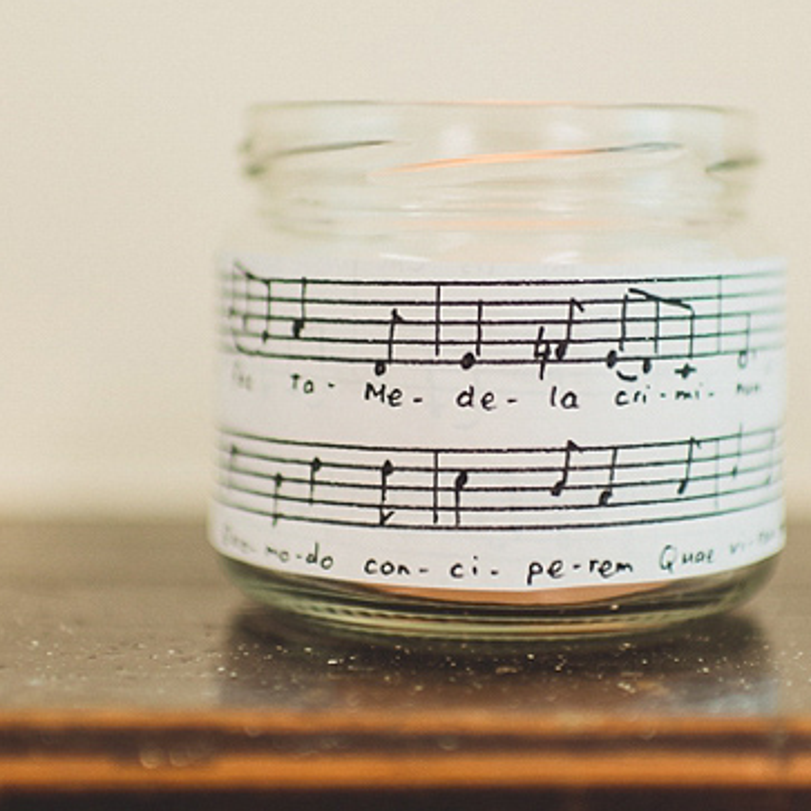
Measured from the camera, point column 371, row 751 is 19.5 centimetres away.
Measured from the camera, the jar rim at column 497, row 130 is 23.7 centimetres away.
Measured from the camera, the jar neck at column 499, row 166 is 23.9 centimetres away.
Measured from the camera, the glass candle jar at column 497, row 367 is 21.8 centimetres away.
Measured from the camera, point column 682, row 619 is 23.4 centimetres away.
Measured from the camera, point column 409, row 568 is 22.1 centimetres away.
